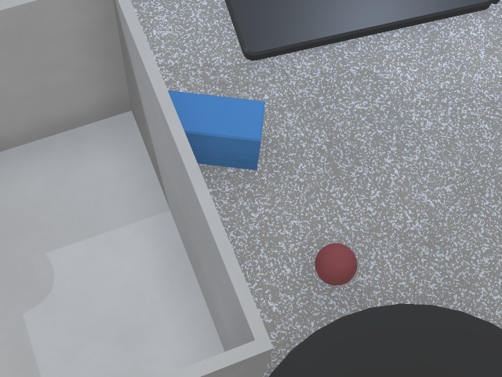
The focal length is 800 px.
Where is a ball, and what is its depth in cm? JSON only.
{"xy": [336, 264], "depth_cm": 58.0}
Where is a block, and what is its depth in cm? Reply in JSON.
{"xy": [221, 128], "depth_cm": 59.5}
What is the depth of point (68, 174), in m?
0.628
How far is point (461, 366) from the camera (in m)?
0.577
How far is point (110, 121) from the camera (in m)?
0.649
